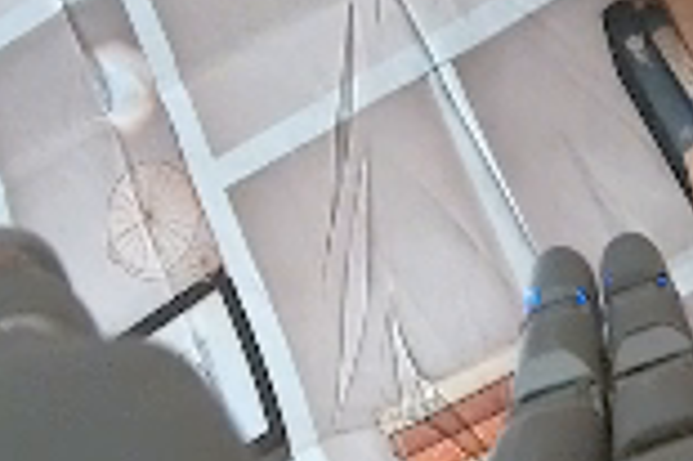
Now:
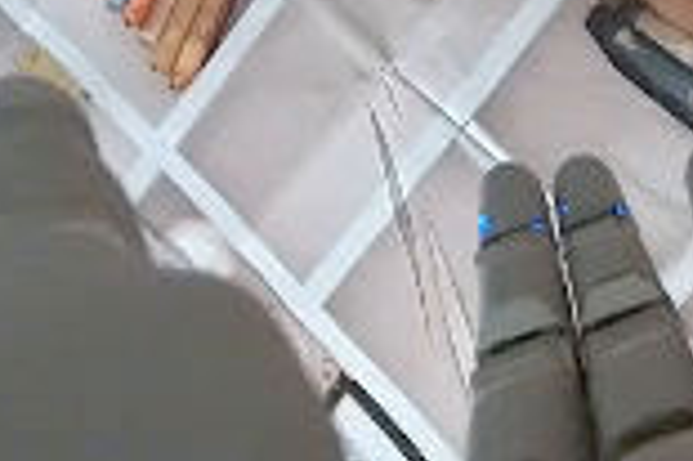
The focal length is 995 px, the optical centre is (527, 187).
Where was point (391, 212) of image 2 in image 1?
[332, 122]
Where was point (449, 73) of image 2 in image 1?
[444, 6]
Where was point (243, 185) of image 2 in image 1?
[192, 32]
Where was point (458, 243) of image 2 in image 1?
[390, 184]
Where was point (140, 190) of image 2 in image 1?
out of view
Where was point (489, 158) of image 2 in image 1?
[454, 110]
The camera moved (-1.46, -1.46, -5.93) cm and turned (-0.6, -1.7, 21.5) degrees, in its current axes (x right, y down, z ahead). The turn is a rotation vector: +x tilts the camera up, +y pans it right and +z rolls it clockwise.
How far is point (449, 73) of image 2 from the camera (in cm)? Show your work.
Same point in image 1: (444, 6)
Lens distortion: small, but non-square pixels can throw off triangulation
Estimated depth ≈ 63.9 cm
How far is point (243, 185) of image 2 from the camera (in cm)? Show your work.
Same point in image 1: (192, 32)
Lens distortion: small, but non-square pixels can throw off triangulation
Estimated depth ≈ 67.9 cm
